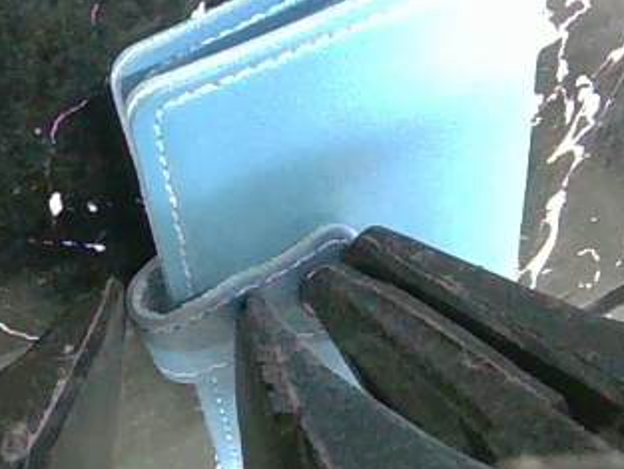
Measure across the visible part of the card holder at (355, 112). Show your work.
True span ≈ 7.7 cm
Opposite edges: (130, 293), (532, 99)
Apparent span = √((532 − 130)² + (293 − 99)²) = 446 px
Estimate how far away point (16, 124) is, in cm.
12.2
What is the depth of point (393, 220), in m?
0.15
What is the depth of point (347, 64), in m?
0.12
